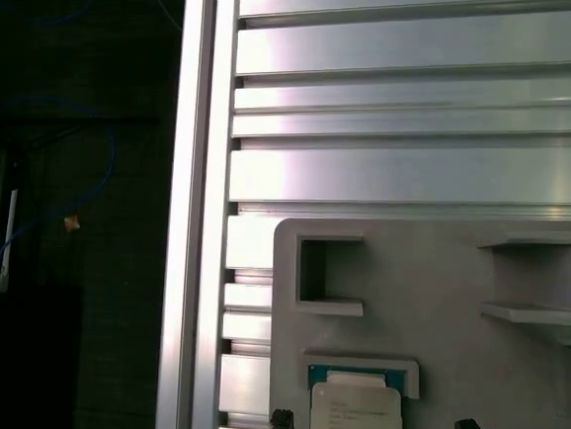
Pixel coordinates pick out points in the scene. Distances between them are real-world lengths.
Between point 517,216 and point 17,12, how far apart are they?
5.008 feet

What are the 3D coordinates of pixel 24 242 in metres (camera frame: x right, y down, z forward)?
(-0.743, 0.080, 1.089)

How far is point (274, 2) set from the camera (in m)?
0.228

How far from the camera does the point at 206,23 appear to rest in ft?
0.756

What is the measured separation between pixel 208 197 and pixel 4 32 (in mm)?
1403

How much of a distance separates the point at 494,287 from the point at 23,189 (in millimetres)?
1260

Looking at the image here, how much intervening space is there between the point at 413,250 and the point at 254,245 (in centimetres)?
8.6

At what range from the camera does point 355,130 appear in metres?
0.219

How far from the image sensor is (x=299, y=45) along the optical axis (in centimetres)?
22.4

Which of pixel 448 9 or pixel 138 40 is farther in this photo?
pixel 138 40

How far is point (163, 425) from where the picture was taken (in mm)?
216

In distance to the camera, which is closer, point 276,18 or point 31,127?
point 276,18

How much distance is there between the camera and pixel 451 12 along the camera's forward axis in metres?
0.219

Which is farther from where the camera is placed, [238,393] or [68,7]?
[68,7]

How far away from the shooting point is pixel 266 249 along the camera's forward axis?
0.717 feet

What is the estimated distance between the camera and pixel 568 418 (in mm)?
197

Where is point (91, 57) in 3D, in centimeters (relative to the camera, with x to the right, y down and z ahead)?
(-58.3, -47.0, 115.0)

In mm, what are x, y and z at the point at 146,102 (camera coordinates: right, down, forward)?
(-403, -325, 1121)

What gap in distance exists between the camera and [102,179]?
109.7cm

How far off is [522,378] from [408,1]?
8.36 inches

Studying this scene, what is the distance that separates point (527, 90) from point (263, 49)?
148 mm
